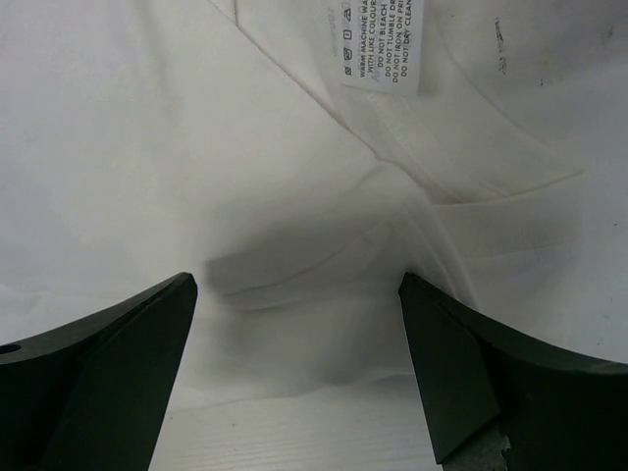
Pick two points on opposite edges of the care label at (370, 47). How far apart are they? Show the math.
True size ≈ 2.7 cm
Endpoints: (336, 47), (420, 47)
Size in pixels = 420 - 336 = 84 px
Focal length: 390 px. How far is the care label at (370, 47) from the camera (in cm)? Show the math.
Distance from the camera = focal length × true size / size in pixels = 390 × 2.7 / 84 = 12.5 cm
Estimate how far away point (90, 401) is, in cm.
8.1
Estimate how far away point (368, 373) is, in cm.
17.0
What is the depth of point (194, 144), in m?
0.146
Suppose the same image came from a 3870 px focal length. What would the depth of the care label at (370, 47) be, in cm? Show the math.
Distance from the camera = focal length × true size / size in pixels = 3870 × 2.7 / 84 = 124.4 cm
